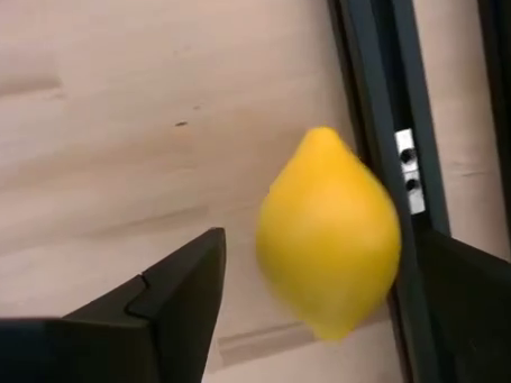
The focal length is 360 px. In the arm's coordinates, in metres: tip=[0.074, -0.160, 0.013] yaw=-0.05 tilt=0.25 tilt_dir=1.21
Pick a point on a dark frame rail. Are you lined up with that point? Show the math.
Dark frame rail: at (379, 91)
Going straight down, the gripper lands at: (319, 245)
Error right in the picture: about 0.020 m
Error up in the picture: about 0.046 m
Picture right, in the arm's axes = (cos(yaw), sin(yaw)) = (cos(-0.05), sin(-0.05)) = (0.999, -0.050)
Picture up, in the arm's axes = (-sin(yaw), cos(yaw)) = (0.050, 0.999)
Move = error right * picture right + error up * picture up = 0.020 * (0.999, -0.050) + 0.046 * (0.050, 0.999) = (0.022, 0.045) m
Goal = tip + move = (0.074, -0.160) + (0.022, 0.045) = (0.096, -0.115) m
Distance to move = sqrt(0.022^2 + 0.045^2) = 0.050 m
Lined up (within 0.02 m)? 0.050 >= 0.02, so no
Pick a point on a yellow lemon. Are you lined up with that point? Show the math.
Yellow lemon: at (328, 231)
Going straight down, the gripper lands at: (319, 245)
Error right in the picture: about 0.002 m
Error up in the picture: about 0.005 m
Picture right, in the arm's axes = (cos(yaw), sin(yaw)) = (cos(-0.05), sin(-0.05)) = (0.999, -0.050)
Picture up, in the arm's axes = (-sin(yaw), cos(yaw)) = (0.050, 0.999)
Move = error right * picture right + error up * picture up = 0.002 * (0.999, -0.050) + 0.005 * (0.050, 0.999) = (0.002, 0.005) m
Goal = tip + move = (0.074, -0.160) + (0.002, 0.005) = (0.076, -0.155) m
Distance to move = sqrt(0.002^2 + 0.005^2) = 0.005 m
Lined up (within 0.02 m)? 0.005 < 0.02, so yes
